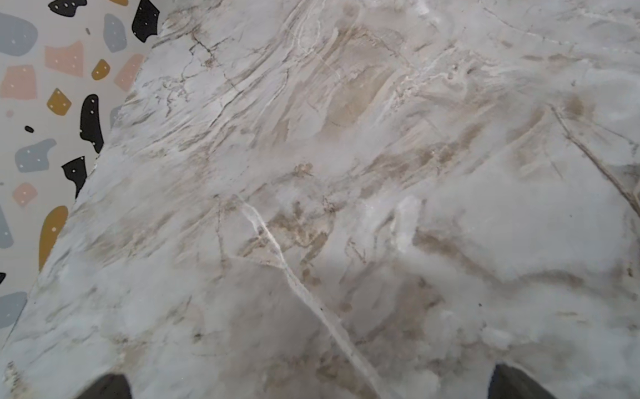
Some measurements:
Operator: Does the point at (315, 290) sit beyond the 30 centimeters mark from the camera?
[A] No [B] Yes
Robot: [A] No
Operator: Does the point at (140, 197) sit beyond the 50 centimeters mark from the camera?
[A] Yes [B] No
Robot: [B] No
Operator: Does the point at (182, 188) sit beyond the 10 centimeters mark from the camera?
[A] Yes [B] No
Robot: [A] Yes
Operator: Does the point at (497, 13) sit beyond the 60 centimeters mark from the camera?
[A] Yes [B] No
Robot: [B] No
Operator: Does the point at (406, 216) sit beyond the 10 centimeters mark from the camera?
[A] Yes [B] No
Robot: [A] Yes
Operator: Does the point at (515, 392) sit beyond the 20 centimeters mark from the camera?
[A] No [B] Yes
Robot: [A] No
